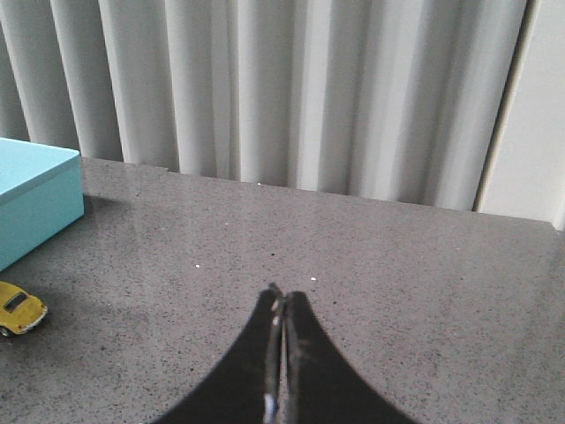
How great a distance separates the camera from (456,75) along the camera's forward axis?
0.668 meters

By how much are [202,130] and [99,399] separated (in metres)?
0.504

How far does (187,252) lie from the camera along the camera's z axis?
60.5 cm

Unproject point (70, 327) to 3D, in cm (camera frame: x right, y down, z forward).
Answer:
(-23.5, 13.6, 47.5)

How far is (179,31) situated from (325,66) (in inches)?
9.62

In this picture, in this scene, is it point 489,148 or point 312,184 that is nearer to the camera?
point 489,148

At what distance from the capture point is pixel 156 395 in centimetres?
40.5

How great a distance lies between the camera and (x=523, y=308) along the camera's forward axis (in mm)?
523

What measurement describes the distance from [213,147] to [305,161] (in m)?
0.182

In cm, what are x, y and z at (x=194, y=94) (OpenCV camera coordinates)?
(-16.0, -18.9, 75.9)

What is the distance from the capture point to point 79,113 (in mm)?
840

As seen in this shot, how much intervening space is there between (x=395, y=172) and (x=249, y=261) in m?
0.303

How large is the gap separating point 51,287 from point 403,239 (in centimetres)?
47.9

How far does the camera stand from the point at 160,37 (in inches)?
29.38

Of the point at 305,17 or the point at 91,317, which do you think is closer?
the point at 91,317

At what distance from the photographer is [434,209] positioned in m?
0.730

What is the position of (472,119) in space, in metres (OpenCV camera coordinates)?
(0.287, -0.127, 0.669)

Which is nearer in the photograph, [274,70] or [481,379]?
[481,379]

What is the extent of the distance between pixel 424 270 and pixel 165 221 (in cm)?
38.9

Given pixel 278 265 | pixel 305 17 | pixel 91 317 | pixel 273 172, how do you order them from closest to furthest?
pixel 91 317 → pixel 278 265 → pixel 305 17 → pixel 273 172

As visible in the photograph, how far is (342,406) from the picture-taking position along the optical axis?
0.213 feet

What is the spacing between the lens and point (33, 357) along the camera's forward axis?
1.440 ft

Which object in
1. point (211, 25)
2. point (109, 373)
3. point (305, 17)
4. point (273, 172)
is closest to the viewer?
point (109, 373)
